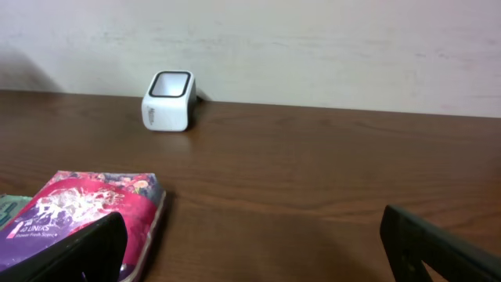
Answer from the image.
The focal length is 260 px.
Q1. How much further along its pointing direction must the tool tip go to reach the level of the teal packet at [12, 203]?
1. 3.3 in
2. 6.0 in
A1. 2.

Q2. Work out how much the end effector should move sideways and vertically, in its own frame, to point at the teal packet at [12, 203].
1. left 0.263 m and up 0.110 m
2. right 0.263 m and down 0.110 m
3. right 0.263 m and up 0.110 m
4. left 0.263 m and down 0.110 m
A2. 4.

